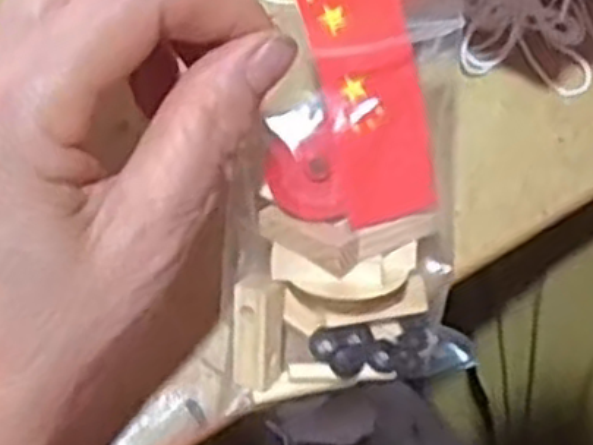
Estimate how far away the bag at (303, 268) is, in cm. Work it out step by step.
Edge pixels: (412, 24), (425, 378)
Real size ≈ 10.0 cm
Size in pixels = √((425 - 412)² + (378 - 24)²) = 354 px
Focal length ≈ 960 px
Distance = focal length × real size / size in pixels = 960 × 10.0 / 354 = 27.1 cm
